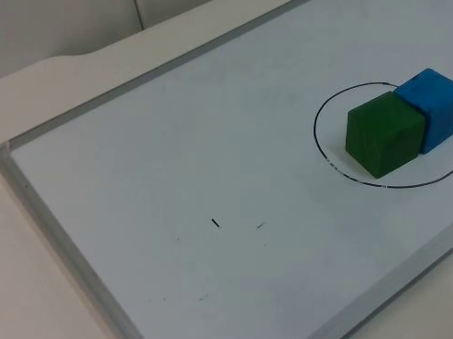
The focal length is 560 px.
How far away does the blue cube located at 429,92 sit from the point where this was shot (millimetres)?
518 mm
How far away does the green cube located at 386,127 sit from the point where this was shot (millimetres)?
494 mm
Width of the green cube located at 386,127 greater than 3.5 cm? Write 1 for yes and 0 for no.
1
